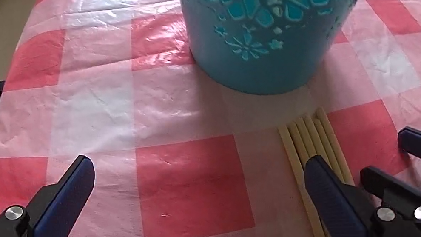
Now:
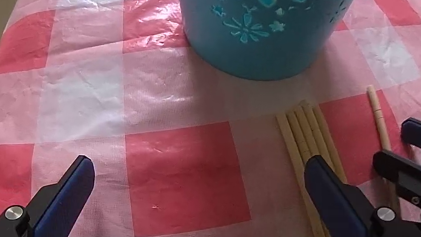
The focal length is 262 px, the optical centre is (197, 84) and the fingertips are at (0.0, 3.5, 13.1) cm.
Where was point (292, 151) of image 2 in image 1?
[294, 161]
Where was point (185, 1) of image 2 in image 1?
[190, 22]
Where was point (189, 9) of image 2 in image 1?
[193, 29]
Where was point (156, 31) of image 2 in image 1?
[163, 49]
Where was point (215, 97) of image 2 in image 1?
[220, 111]
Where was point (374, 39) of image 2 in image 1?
[374, 50]
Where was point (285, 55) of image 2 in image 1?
[285, 70]
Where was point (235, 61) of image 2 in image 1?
[238, 77]
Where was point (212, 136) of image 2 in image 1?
[217, 148]
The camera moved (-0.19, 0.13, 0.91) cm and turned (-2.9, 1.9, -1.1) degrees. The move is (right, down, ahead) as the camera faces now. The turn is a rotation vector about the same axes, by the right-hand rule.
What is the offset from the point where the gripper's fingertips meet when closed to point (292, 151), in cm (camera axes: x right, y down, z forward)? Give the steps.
In image 1: (294, 161)
Lens distortion: large, but it mostly cancels out here
With the camera's turn undone = (294, 161) rotated by (2.9, -1.9, 1.1) degrees = (282, 148)
Disparity in x = 282 - 292 = -10 px
Pixels from centre = 282 - 197 = 85 px
Depth = (focal length × move right - pixels from centre × move ahead) / disparity = (262 × (-0.19) - 85 × 0.91) / (-10) = (-49.78 - 77.35) / (-10) = -127.13 / (-10) = 12.7 cm
Right of the camera ≈ 4.9 cm
Down from the camera ≈ 3.5 cm
From the fingertips = (right, down, depth) - fingertips = (4.9, 3.5, 12.7) - (0.0, 3.5, 13.1) = (4.9, 0.0, -0.4) cm
Between the fingers? maybe
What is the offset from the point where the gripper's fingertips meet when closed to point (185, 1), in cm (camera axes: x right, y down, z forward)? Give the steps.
In image 1: (190, 22)
Lens distortion: small
With the camera's turn undone = (190, 22) rotated by (2.9, -1.9, 1.1) degrees = (182, 8)
Disparity in y = 8 - 1 = 7 px, too small to triangulate
Depth by eye ≈ 14.0 cm
Right of the camera ≈ -0.7 cm
Down from the camera ≈ -4.6 cm
From the fingertips = (right, down, depth) - fingertips = (-0.7, -4.6, 14.0) - (0.0, 3.5, 13.1) = (-0.7, -8.1, 0.9) cm
Between the fingers? no
